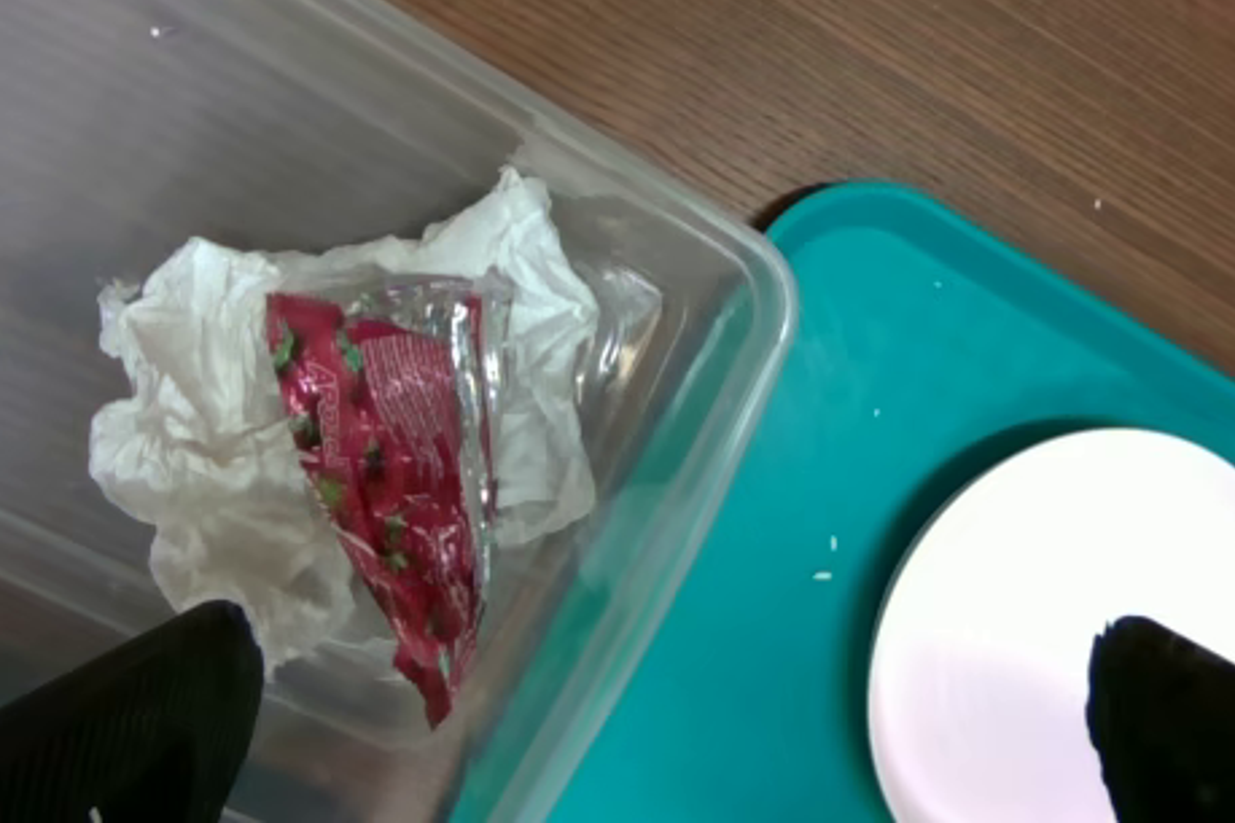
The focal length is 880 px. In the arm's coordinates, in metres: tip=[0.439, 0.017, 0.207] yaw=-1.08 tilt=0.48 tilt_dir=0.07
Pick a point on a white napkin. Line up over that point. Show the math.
White napkin: pixel (195, 458)
Going straight down, the gripper lands at: (556, 437)
Offset right in the image ≈ -0.102 m
Offset up in the image ≈ -0.004 m
Image right, in the arm's axes = (cos(yaw), sin(yaw)) = (cos(-1.08), sin(-1.08)) = (0.471, -0.882)
Image up, in the arm's axes = (-sin(yaw), cos(yaw)) = (0.882, 0.471)
Move = offset right × image right + offset up × image up = -0.102 × (0.471, -0.882) + (-0.004) × (0.882, 0.471) = (-0.052, 0.088) m
New position = tip + move = (0.439, 0.017) + (-0.052, 0.088) = (0.387, 0.105) m
Distance to move = √((-0.052)² + 0.088²) = 0.102 m
Lined up before the move (within 0.02 m)? 0.102 ≥ 0.02, so no
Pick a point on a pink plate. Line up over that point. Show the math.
Pink plate: pixel (1115, 525)
Going straight down, the gripper lands at: (556, 437)
Offset right in the image ≈ 0.218 m
Offset up in the image ≈ -0.042 m
Image right, in the arm's axes = (cos(yaw), sin(yaw)) = (cos(-1.08), sin(-1.08)) = (0.471, -0.882)
Image up, in the arm's axes = (-sin(yaw), cos(yaw)) = (0.882, 0.471)
Move = offset right × image right + offset up × image up = 0.218 × (0.471, -0.882) + (-0.042) × (0.882, 0.471) = (0.066, -0.212) m
New position = tip + move = (0.439, 0.017) + (0.066, -0.212) = (0.505, -0.195) m
Distance to move = √(0.066² + (-0.212)²) = 0.222 m
Lined up before the move (within 0.02 m)? 0.222 ≥ 0.02, so no
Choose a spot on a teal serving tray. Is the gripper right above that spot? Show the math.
Teal serving tray: pixel (959, 356)
Going straight down, the gripper lands at: (556, 437)
Offset right in the image ≈ 0.153 m
Offset up in the image ≈ 0.024 m
Image right, in the arm's axes = (cos(yaw), sin(yaw)) = (cos(-1.08), sin(-1.08)) = (0.471, -0.882)
Image up, in the arm's axes = (-sin(yaw), cos(yaw)) = (0.882, 0.471)
Move = offset right × image right + offset up × image up = 0.153 × (0.471, -0.882) + 0.024 × (0.882, 0.471) = (0.093, -0.124) m
New position = tip + move = (0.439, 0.017) + (0.093, -0.124) = (0.532, -0.107) m
Distance to move = √(0.093² + (-0.124)²) = 0.155 m
Lined up (within 0.02 m)? 0.155 ≥ 0.02, so no
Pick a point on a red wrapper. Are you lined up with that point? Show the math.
Red wrapper: pixel (386, 356)
Going straight down, the gripper lands at: (556, 437)
Offset right in the image ≈ -0.047 m
Offset up in the image ≈ 0.026 m
Image right, in the arm's axes = (cos(yaw), sin(yaw)) = (cos(-1.08), sin(-1.08)) = (0.471, -0.882)
Image up, in the arm's axes = (-sin(yaw), cos(yaw)) = (0.882, 0.471)
Move = offset right × image right + offset up × image up = -0.047 × (0.471, -0.882) + 0.026 × (0.882, 0.471) = (0.001, 0.054) m
New position = tip + move = (0.439, 0.017) + (0.001, 0.054) = (0.440, 0.071) m
Distance to move = √(0.001² + 0.054²) = 0.054 m
Lined up (within 0.02 m)? 0.054 ≥ 0.02, so no
